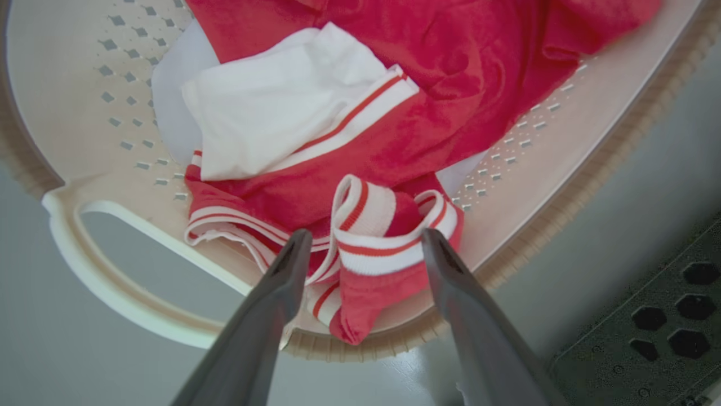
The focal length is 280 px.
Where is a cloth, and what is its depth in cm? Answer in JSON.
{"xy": [291, 99], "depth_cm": 16.6}
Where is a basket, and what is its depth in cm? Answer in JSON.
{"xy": [86, 157], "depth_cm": 13.7}
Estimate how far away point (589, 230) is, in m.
0.289
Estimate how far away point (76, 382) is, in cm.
30.3
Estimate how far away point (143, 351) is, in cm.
29.7
